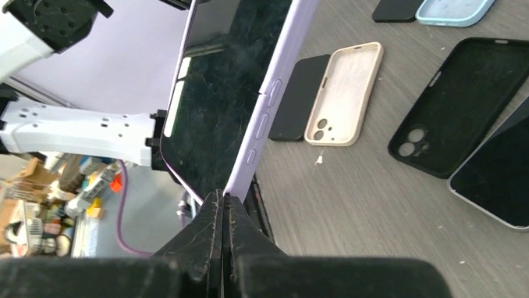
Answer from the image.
Prompt: To keep a napkin apart from the beige case @ (x=344, y=92), which side of the photo, right or left, should it be placed on?
1: left
2: right
Response: 1

Prompt: Moving the black phone case @ (x=489, y=65) away from the photo's centre by pulling: which side is the puller on, left or right?
1: left
2: right
Response: 2

